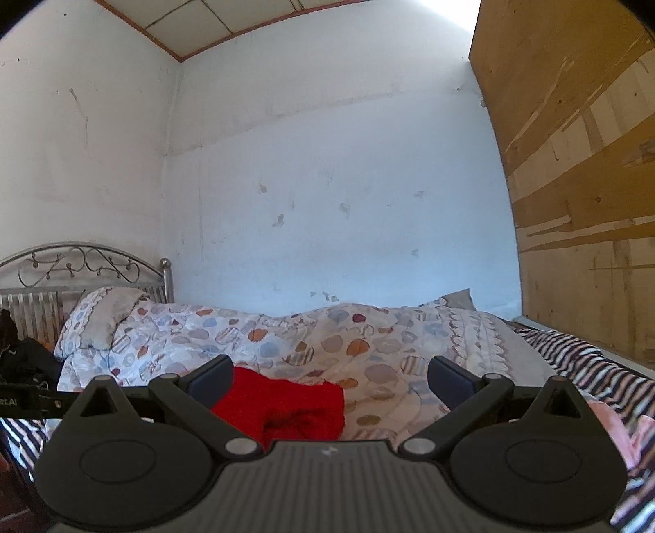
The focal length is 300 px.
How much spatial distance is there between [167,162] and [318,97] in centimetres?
130.4

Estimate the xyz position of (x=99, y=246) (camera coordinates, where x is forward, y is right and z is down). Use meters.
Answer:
(1.422, -1.391, -0.236)

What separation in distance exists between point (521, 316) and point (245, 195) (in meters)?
1.869

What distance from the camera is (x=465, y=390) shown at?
8.8cm

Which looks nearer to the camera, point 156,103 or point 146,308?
point 146,308

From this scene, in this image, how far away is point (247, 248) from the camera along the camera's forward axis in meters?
1.887

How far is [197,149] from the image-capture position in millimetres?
1977

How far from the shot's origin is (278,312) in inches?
72.74

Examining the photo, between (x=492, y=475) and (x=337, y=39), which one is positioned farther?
(x=337, y=39)

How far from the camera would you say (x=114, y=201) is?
1.564 metres

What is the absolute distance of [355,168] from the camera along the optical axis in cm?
171.5

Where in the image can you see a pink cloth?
[619, 426]

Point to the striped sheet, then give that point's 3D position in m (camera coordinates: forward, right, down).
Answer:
(573, 352), at (0.556, 0.592, 0.163)

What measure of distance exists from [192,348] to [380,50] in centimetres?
213.7

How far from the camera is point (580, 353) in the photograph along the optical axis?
0.530 metres

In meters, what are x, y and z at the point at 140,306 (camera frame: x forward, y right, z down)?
(1.062, -0.779, 0.086)

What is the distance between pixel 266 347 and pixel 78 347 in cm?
71.6

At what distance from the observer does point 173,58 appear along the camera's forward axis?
6.437 feet
